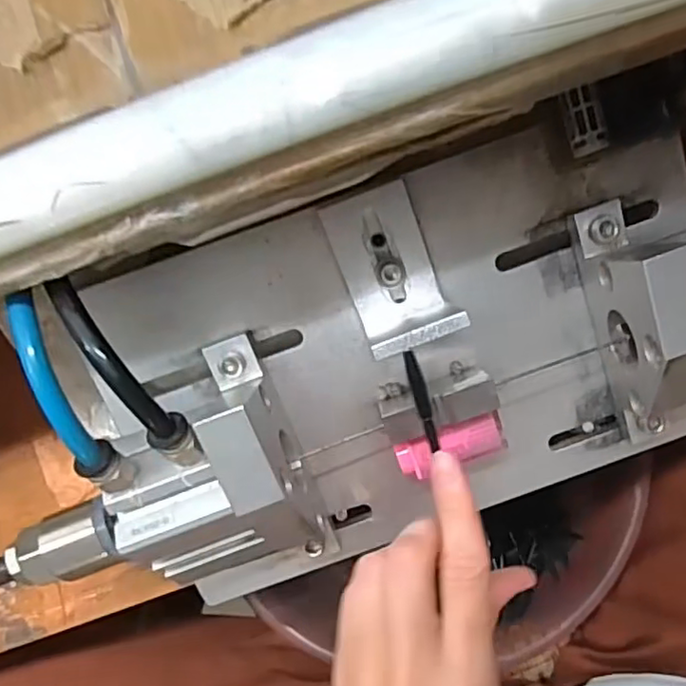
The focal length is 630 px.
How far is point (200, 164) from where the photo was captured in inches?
7.68

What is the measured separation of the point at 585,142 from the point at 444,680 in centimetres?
21.0

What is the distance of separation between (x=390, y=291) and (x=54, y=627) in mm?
250

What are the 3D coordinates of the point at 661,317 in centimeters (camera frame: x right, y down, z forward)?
(11.5, -0.8, 21.9)

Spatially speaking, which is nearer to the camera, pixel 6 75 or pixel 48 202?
pixel 48 202

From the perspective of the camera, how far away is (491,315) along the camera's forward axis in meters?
0.287

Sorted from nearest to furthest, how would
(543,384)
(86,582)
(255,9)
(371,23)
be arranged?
1. (371,23)
2. (255,9)
3. (543,384)
4. (86,582)

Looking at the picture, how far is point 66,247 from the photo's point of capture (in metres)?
0.210

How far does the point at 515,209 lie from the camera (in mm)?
280

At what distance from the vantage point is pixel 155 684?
40.6 centimetres

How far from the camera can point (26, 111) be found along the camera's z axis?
218mm

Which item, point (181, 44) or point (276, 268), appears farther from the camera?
point (276, 268)

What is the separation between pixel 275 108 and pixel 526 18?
0.074 m

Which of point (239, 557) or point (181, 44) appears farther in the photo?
point (239, 557)

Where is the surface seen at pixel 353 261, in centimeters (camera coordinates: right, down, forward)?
(0.6, -3.2, 27.8)

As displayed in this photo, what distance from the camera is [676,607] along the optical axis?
0.412 meters

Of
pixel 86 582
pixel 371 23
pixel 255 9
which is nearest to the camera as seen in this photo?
pixel 371 23

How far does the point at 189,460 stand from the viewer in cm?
23.2

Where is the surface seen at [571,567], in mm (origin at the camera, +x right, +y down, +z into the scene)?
(193, 190, 491)

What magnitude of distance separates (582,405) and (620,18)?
16.3cm

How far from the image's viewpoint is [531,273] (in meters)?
0.281

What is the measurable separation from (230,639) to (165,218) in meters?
0.331

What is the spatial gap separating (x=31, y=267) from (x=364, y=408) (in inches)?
5.59
